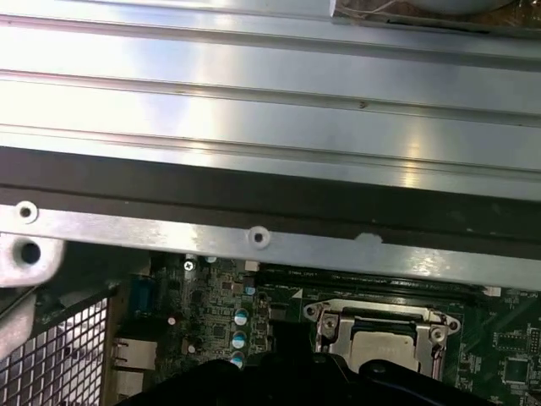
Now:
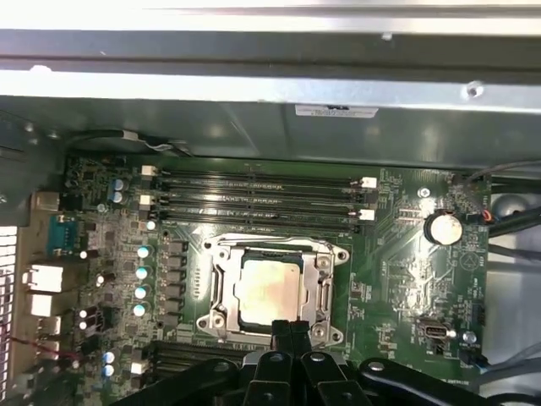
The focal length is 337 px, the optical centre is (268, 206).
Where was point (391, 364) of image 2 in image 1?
on the gripper
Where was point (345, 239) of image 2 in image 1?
[456, 308]
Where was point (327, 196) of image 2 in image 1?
hidden
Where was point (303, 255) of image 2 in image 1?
[417, 327]
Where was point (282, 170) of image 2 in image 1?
hidden
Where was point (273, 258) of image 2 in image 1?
[384, 329]
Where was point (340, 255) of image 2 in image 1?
[451, 324]
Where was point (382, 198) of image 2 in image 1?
hidden
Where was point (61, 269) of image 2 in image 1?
[154, 344]
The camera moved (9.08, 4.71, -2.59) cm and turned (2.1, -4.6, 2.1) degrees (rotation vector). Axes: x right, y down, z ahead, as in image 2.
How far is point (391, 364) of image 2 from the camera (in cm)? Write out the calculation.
Same point in image 1: it moves with the camera, so can't triangulate
Depth by eye ≈ 10.7 cm
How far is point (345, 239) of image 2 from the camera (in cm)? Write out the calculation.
Same point in image 1: (456, 308)
Lens distortion: small
Corrected for the turn = (456, 308) rotated by (-2.1, 4.6, -2.1) degrees = (500, 319)
Parallax in x = 500 − 345 = 155 px
Pixels from centre = 500 − 268 = 232 px
Depth = (focal length × move right − pixels from centre × move ahead) ÷ parallax = (337 × 9.08 − 232 × (-2.59)) ÷ 155 = (3059.96 − (-600.88)) ÷ 155 = 3660.84 ÷ 155 = 23.6 cm
